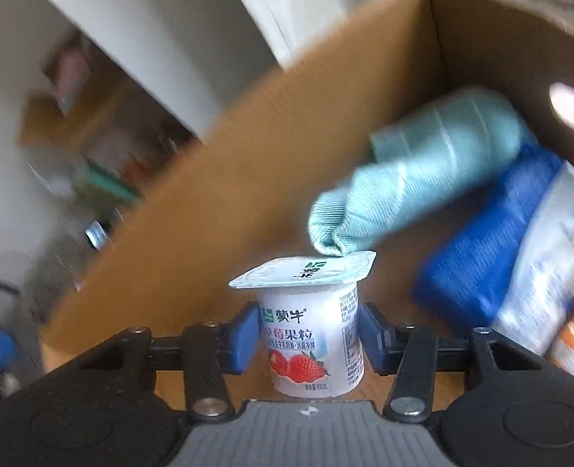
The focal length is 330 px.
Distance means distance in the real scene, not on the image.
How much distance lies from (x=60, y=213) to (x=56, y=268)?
0.803 ft

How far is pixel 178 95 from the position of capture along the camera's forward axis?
58.5 cm

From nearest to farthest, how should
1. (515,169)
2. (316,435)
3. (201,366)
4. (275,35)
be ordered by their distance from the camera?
(316,435)
(201,366)
(515,169)
(275,35)

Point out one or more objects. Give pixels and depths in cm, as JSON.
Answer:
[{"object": "strawberry yogurt cup", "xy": [314, 326], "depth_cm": 11.3}, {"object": "open cardboard box", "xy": [203, 236], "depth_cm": 21.0}]

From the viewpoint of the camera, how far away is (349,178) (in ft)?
0.81

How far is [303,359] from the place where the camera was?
114 millimetres

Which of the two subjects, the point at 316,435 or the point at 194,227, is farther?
the point at 194,227

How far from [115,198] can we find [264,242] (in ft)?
2.79

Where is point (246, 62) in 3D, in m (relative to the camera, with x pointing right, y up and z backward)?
(-0.084, 0.331, -0.599)

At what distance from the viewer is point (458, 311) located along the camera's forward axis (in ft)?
0.54

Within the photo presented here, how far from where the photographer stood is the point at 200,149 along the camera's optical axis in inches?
6.71

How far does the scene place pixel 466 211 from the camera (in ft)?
0.70

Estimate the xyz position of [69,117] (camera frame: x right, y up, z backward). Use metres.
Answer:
(-0.533, 0.274, -0.660)

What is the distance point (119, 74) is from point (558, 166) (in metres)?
0.82

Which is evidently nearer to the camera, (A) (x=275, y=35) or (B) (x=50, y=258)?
(A) (x=275, y=35)

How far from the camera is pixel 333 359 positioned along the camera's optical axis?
11.4 centimetres

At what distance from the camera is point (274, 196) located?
0.22m
